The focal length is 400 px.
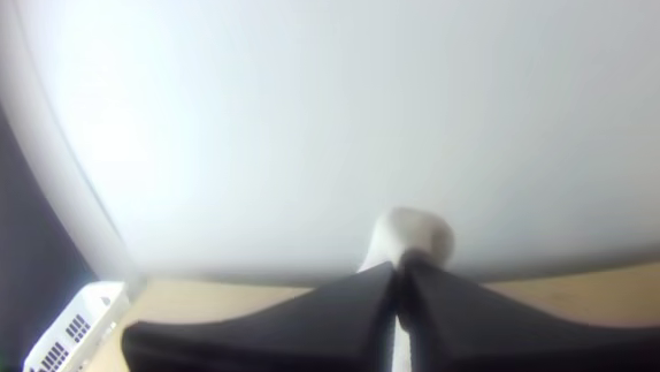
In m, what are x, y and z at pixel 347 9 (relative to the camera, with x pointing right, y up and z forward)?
(0.017, 0.237, 0.498)

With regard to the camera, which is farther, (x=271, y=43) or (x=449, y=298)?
(x=271, y=43)

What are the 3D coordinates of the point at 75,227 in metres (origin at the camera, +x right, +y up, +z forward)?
(-1.064, -0.178, 1.377)

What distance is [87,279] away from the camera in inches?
60.91

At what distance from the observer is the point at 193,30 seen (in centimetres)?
61.5

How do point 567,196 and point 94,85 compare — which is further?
point 94,85

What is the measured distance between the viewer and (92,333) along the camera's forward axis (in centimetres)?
76.5

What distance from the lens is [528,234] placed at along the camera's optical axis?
58.5 centimetres

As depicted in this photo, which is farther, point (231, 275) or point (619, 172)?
point (231, 275)

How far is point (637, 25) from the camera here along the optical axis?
0.350 metres

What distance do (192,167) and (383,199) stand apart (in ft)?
1.372

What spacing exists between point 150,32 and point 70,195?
35.18 inches

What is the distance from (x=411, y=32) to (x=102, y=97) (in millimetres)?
749

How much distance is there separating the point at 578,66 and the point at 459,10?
0.173 metres

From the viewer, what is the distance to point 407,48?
498mm

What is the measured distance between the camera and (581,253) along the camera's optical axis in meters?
0.564

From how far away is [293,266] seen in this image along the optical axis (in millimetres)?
855

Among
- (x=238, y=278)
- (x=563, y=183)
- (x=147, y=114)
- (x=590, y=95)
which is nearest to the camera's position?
(x=590, y=95)

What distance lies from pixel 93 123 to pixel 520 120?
0.990 meters

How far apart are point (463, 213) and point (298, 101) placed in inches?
12.57

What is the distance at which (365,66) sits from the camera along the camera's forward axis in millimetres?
536

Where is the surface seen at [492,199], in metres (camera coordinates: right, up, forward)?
(0.250, -0.023, 0.576)

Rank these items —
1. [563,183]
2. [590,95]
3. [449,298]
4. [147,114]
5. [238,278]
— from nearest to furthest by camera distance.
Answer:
[449,298], [590,95], [563,183], [147,114], [238,278]
